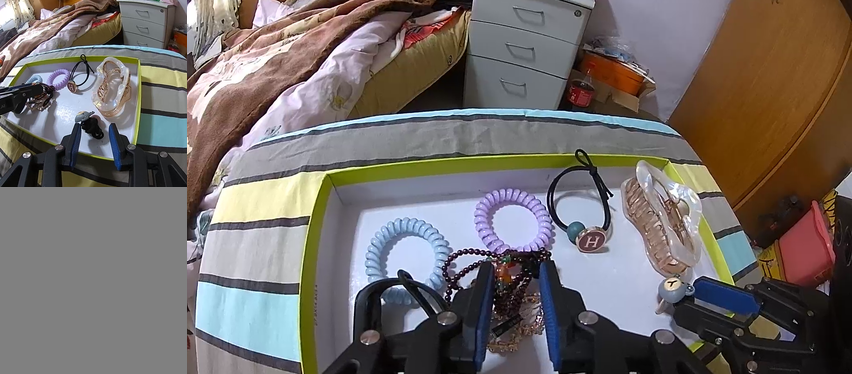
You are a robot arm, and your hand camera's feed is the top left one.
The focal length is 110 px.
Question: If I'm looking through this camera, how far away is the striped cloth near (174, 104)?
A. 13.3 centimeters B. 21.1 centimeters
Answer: A. 13.3 centimeters

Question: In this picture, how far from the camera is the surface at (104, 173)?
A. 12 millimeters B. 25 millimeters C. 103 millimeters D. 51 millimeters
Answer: C. 103 millimeters

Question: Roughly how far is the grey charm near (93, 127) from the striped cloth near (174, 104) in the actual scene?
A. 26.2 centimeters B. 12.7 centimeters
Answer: B. 12.7 centimeters

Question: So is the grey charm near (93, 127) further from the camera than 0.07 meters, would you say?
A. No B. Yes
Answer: B. Yes

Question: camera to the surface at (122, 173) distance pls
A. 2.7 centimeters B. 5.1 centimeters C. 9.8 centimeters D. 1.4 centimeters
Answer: C. 9.8 centimeters

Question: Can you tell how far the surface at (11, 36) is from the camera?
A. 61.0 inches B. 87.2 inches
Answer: A. 61.0 inches

